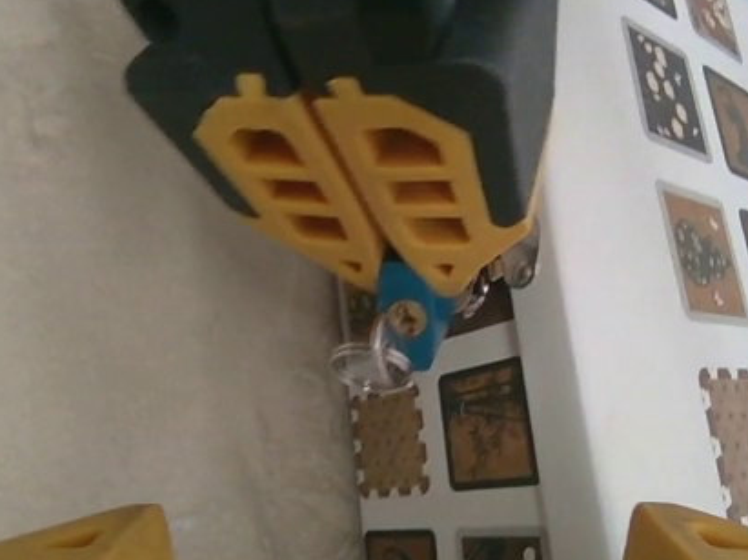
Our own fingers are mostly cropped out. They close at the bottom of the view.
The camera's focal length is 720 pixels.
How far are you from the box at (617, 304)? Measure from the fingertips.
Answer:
approx. 97 mm
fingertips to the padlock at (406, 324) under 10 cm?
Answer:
yep
